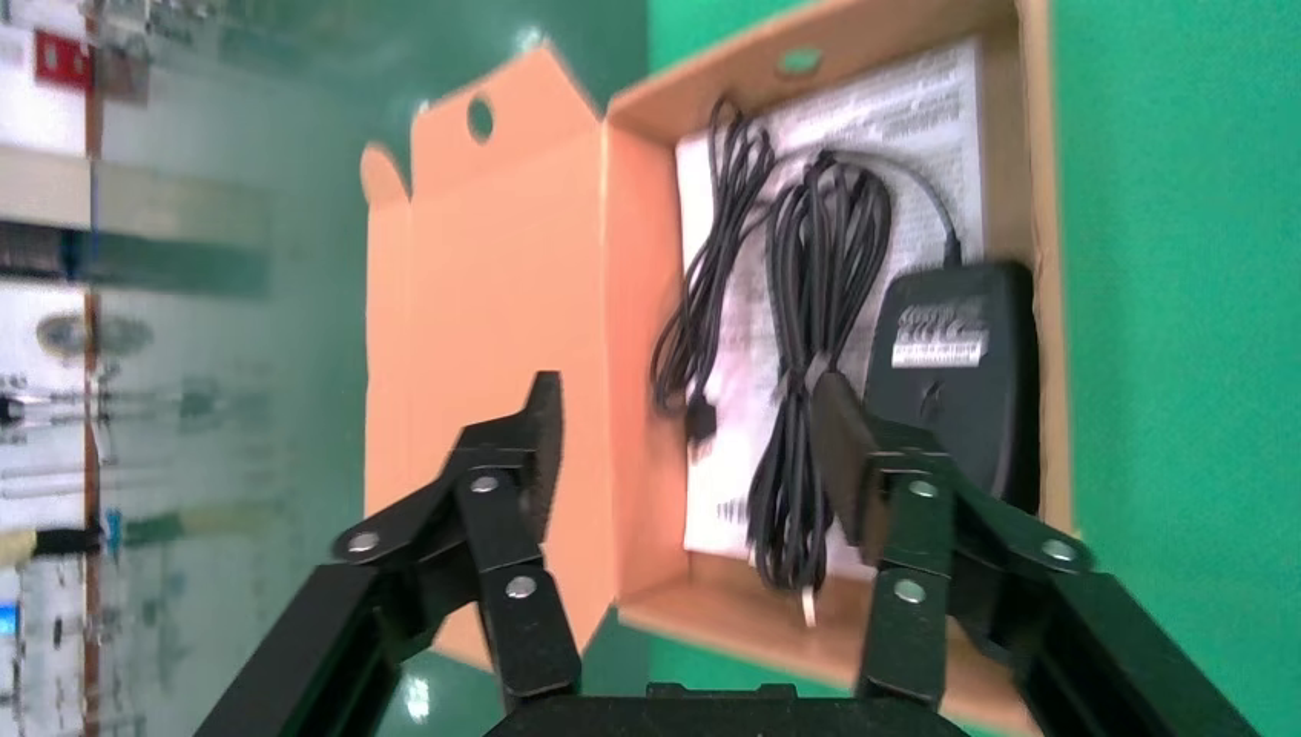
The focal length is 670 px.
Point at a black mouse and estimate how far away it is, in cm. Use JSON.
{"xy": [951, 369], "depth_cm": 23.0}
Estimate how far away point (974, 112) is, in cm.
24.0
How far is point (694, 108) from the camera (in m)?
0.31
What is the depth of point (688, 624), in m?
0.29
